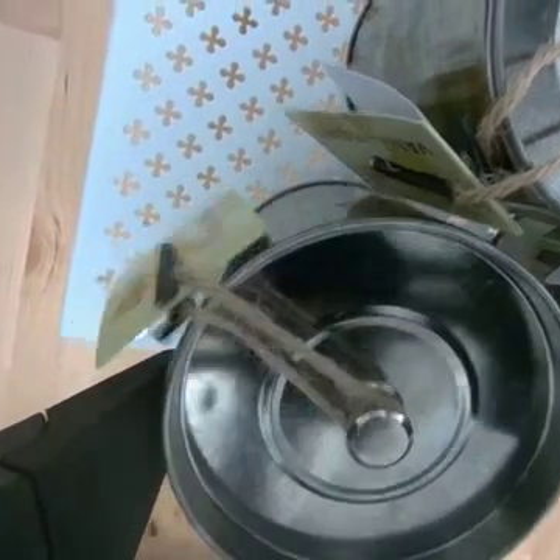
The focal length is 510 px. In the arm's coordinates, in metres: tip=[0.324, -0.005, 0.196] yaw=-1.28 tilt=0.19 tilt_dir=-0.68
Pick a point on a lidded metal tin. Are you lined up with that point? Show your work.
Lidded metal tin: pixel (369, 388)
Spot straight below the gripper: (368, 369)
Gap right in the image ≈ -0.005 m
Gap up in the image ≈ 0.006 m (as if seen from straight overhead; perspective puts the point's pixel below the landing spot)
Image right, in the arm's axes = (cos(yaw), sin(yaw)) = (cos(-1.28), sin(-1.28)) = (0.287, -0.958)
Image up, in the arm's axes = (-sin(yaw), cos(yaw)) = (0.958, 0.287)
Move = gap right × image right + gap up × image up = -0.005 × (0.287, -0.958) + 0.006 × (0.958, 0.287) = (0.004, 0.007) m
Target = tip + move = (0.324, -0.005) + (0.004, 0.007) = (0.328, 0.002) m
Length of the move = √(0.004² + 0.007²) = 0.008 m
Lined up (within 0.02 m)? 0.008 < 0.02, so yes
